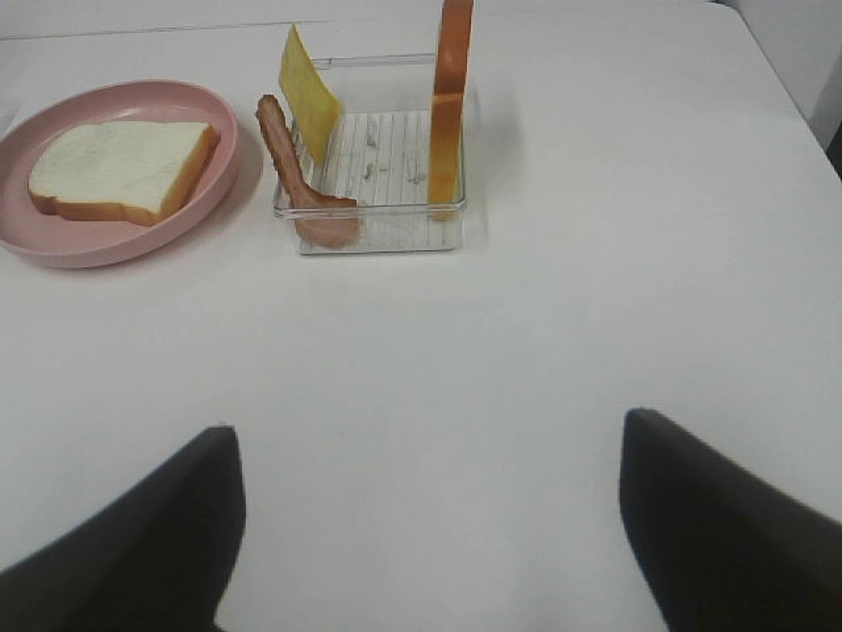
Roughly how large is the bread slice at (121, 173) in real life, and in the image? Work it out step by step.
Physical size ~ 13.0 cm
Opposite edges: (32, 171), (200, 175)
Apparent size = sqrt((200 - 32)**2 + (175 - 171)**2) = 168 px
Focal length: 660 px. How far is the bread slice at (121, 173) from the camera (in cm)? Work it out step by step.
Depth = focal length * physical size / apparent size = 660 * 13.0 / 168 = 51.1 cm
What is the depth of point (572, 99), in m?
0.582
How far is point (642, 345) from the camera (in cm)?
41.3
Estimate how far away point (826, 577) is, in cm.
6.7
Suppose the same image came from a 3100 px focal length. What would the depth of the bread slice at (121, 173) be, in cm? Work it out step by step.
Depth = focal length * physical size / apparent size = 3100 * 13.0 / 168 = 239.9 cm
